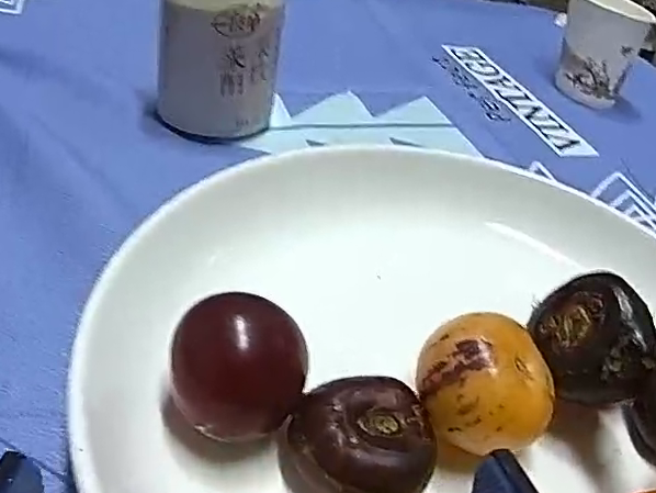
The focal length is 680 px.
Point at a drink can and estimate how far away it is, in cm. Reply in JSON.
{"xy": [216, 2], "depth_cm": 30.4}
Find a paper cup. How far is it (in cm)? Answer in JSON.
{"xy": [607, 32], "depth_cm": 42.7}
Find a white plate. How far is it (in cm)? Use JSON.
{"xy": [375, 245], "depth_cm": 27.1}
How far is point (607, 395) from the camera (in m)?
0.19
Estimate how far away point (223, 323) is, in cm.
17.8
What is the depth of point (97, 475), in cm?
14.8
